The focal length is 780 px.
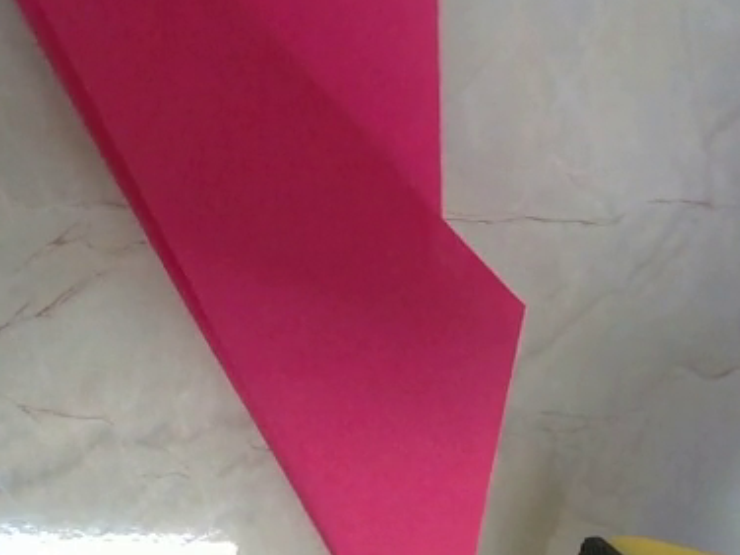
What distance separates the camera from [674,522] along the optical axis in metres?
0.242

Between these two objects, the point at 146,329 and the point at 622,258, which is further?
the point at 622,258

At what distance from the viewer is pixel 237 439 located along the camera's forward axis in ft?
0.491

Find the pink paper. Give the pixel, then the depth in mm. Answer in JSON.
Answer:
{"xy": [290, 264], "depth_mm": 146}

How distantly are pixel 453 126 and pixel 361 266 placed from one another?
0.037 metres

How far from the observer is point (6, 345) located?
121 mm

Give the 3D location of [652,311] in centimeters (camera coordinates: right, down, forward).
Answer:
(7.5, 0.9, 21.6)

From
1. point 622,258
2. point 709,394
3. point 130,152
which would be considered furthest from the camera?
point 709,394

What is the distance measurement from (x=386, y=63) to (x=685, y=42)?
0.094 metres

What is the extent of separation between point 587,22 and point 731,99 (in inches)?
2.34

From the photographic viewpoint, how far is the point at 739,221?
0.757 feet

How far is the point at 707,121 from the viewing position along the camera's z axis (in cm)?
21.4

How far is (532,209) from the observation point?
18.4cm

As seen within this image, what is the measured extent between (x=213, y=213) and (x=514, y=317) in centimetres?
8.0

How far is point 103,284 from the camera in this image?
0.129 meters

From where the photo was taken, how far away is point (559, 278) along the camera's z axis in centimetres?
19.3

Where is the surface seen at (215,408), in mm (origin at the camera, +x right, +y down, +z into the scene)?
(-30, 25, 145)

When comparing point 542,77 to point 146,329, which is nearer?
point 146,329
